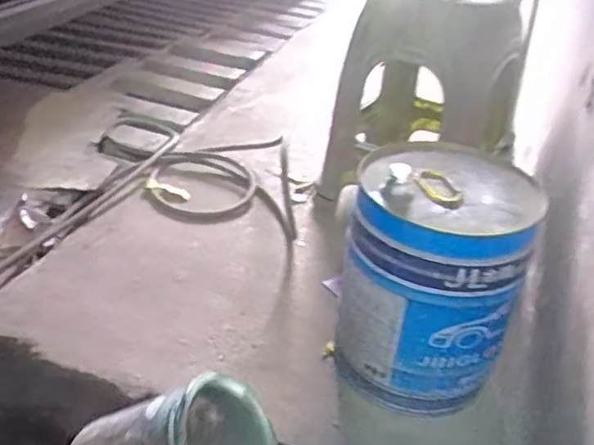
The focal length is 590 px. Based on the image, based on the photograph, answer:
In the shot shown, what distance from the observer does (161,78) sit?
2117mm

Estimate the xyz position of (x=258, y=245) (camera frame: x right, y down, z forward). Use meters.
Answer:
(-0.087, 0.052, 1.315)

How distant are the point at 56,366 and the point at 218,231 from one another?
1.539 feet

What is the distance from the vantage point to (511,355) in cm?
102.7

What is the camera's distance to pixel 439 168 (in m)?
0.915

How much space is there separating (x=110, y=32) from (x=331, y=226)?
168.1cm

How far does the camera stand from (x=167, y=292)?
117.3 cm

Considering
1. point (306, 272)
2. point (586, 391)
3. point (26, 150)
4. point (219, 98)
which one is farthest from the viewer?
point (219, 98)

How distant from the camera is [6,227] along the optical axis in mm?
1273

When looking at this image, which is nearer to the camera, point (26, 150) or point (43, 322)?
point (43, 322)

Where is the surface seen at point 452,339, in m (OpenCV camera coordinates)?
(0.224, 0.168, 0.847)

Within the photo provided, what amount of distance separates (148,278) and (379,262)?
1.892ft

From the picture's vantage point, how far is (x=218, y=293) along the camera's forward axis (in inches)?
46.71

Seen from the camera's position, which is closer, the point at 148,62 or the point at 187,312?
the point at 187,312

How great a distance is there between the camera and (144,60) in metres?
2.294

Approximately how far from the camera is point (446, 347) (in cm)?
85.5

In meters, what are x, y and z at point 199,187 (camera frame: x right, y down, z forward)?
(-0.251, -0.089, 1.512)

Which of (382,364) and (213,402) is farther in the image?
(382,364)

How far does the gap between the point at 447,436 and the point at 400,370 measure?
0.411 feet

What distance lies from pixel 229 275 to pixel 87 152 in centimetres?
60.7

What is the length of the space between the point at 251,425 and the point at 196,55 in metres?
2.035

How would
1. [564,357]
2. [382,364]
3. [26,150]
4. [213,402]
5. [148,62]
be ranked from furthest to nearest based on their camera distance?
[148,62] > [26,150] > [382,364] > [564,357] > [213,402]

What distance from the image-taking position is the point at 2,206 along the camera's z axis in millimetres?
1306
